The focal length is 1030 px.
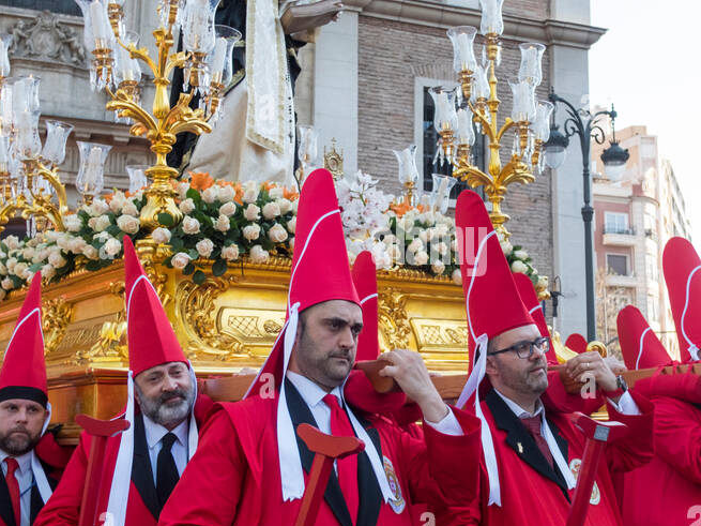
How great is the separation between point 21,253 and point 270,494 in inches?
177

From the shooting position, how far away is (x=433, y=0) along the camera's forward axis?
17902 mm

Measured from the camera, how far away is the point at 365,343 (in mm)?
3886

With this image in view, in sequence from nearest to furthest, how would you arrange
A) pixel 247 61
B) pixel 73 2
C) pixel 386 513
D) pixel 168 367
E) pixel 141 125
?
pixel 386 513
pixel 168 367
pixel 141 125
pixel 247 61
pixel 73 2

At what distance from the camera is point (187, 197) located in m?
5.65

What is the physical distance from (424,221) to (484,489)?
10.5ft

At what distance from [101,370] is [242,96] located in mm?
2750

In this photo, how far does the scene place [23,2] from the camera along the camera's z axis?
16.2 m

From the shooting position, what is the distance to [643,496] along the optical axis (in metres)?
3.98

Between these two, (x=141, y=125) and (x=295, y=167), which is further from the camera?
(x=295, y=167)

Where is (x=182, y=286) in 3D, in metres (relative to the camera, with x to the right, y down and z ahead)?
(-0.88, 0.13, 5.52)

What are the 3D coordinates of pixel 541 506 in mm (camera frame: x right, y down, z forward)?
(632, 807, 3356)

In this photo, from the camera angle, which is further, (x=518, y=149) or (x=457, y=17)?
(x=457, y=17)

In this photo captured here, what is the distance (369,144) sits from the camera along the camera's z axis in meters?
17.3

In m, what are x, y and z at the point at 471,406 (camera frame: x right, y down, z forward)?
(0.39, 0.46, 3.29)

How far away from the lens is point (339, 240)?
3.11 m

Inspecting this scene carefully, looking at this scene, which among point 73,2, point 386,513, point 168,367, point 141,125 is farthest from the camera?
point 73,2

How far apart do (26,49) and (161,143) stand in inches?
427

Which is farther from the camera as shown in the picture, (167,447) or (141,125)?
(141,125)

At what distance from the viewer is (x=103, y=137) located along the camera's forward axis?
15728 millimetres

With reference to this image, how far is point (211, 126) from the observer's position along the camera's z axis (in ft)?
20.7

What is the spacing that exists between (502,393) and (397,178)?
14.1m

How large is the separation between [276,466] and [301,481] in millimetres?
90
